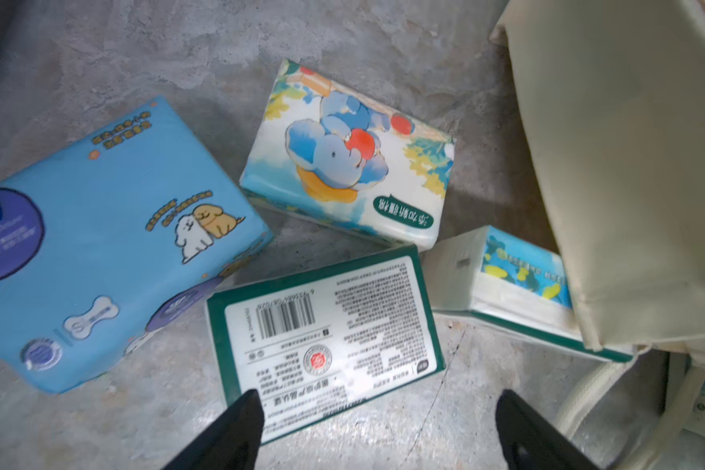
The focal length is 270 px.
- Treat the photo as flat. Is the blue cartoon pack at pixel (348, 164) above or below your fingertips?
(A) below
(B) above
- B
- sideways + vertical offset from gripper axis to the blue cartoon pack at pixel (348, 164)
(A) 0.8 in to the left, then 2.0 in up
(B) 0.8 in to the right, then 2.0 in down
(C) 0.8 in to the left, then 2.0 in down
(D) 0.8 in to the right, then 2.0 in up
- A
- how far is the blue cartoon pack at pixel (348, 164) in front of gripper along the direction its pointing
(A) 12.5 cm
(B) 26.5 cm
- A
